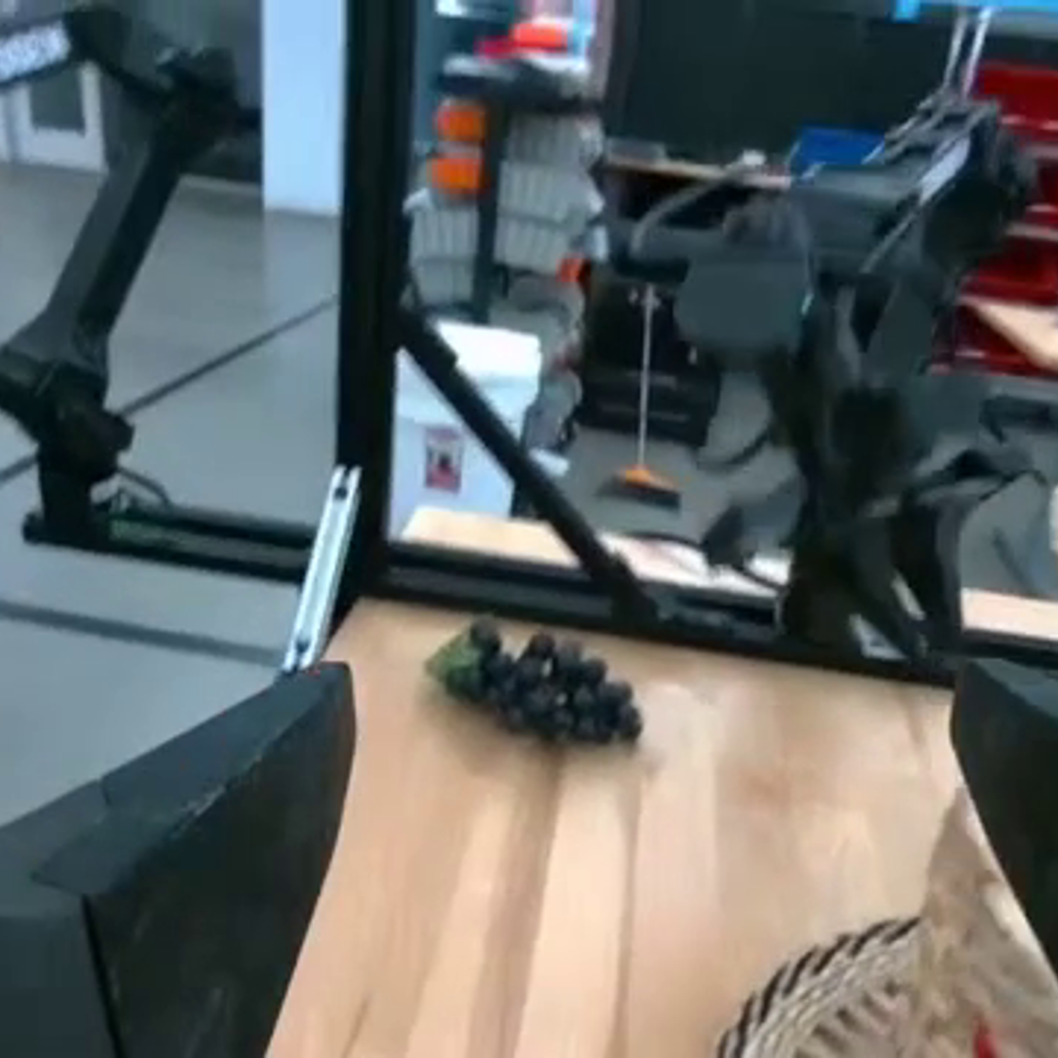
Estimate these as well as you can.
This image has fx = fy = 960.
The breadth of the grapes at pixel [542, 683] is about 62 mm.
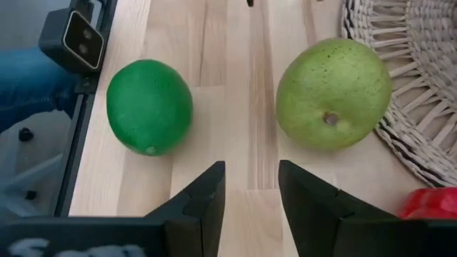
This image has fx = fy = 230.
The breadth of the lime at pixel [150, 107] is about 63 mm.
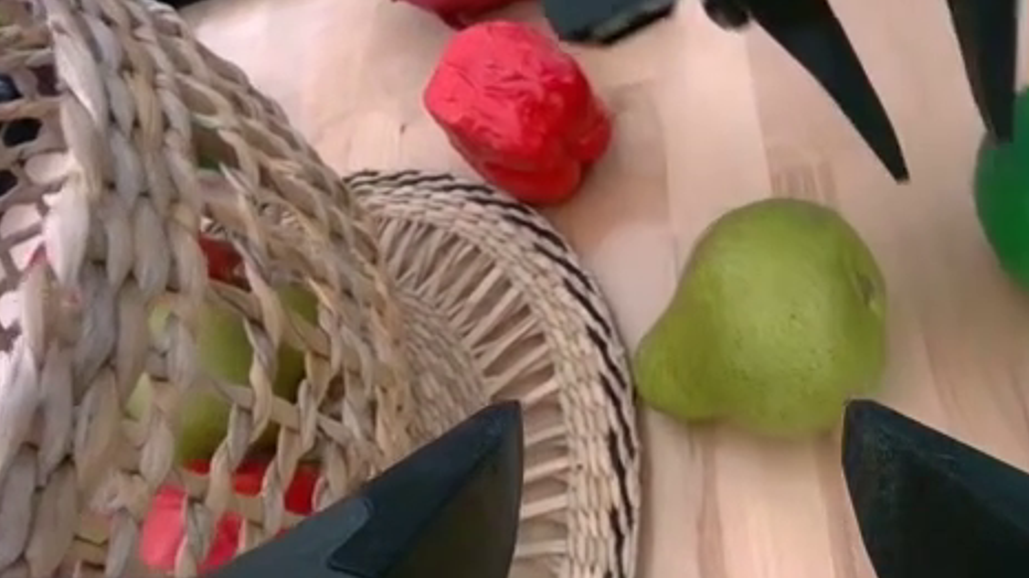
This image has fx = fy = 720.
The breadth of the pear at pixel [765, 320] is about 75 mm.
